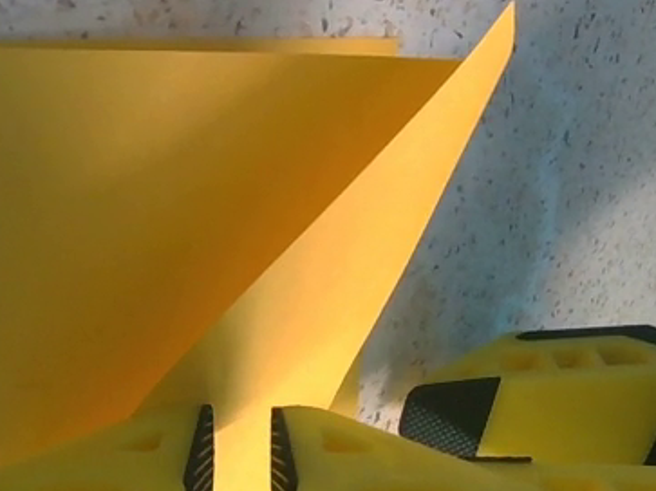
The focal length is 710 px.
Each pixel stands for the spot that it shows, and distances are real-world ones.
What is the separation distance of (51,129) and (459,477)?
2.48 inches

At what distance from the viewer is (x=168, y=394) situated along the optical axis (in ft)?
0.292

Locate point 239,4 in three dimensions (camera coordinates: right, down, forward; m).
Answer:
(-0.014, -0.038, 0.109)

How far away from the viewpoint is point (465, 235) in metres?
0.190

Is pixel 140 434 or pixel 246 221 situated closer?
pixel 140 434

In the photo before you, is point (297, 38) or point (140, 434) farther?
point (297, 38)

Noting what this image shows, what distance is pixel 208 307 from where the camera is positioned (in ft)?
0.355

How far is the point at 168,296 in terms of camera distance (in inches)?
4.18

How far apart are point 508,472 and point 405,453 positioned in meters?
0.073

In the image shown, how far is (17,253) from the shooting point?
0.090 m

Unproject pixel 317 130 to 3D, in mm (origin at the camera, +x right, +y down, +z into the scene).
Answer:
(-2, -19, 113)

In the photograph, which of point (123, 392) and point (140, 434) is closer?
point (140, 434)

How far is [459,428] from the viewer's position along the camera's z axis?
0.591 feet

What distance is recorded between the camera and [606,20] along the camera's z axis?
0.215 m

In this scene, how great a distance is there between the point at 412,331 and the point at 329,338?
0.081 meters

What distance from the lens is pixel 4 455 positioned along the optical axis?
0.328 ft

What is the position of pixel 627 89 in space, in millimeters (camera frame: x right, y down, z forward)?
(99, -52, 244)

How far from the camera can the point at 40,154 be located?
0.087 meters

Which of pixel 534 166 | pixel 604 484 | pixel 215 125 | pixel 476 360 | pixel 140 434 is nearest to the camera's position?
pixel 140 434

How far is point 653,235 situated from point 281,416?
271 mm

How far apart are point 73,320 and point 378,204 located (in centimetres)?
4.7

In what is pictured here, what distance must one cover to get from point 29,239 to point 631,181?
0.239 metres

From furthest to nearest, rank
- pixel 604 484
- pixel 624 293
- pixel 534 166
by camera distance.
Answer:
pixel 624 293 → pixel 534 166 → pixel 604 484
